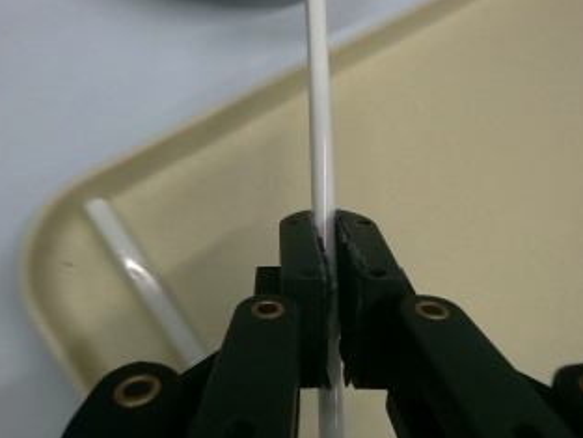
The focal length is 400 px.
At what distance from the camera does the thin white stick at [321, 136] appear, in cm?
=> 11.4 cm
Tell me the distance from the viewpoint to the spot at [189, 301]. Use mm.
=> 136 mm
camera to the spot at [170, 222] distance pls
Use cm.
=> 14.7 cm
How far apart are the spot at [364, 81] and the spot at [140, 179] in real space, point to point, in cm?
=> 11.6 cm
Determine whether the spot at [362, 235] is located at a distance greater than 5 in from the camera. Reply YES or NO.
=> NO
